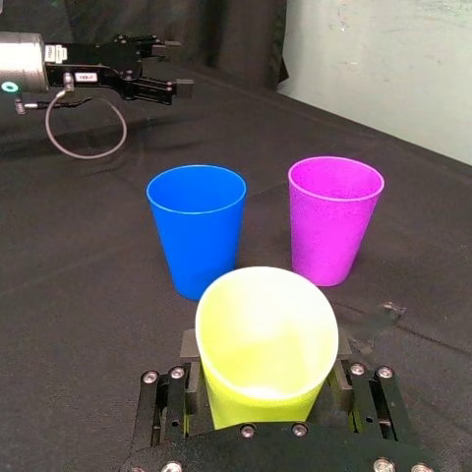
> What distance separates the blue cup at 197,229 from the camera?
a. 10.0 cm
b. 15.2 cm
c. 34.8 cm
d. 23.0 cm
d
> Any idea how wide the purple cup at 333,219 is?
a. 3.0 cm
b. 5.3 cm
b
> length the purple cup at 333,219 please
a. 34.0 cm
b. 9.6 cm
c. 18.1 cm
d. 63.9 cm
b
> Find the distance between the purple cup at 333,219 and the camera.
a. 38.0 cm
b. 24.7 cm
b
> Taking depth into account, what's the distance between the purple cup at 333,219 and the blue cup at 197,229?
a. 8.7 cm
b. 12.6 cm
a
